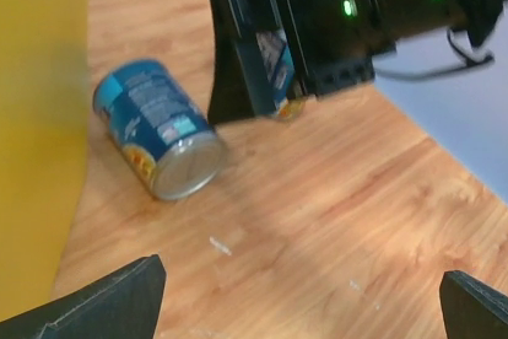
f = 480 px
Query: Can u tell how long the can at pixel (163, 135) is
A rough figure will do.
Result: 14 centimeters.
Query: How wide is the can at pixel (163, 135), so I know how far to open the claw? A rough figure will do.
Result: 8 centimeters.
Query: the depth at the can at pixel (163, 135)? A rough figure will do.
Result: 42 centimeters.
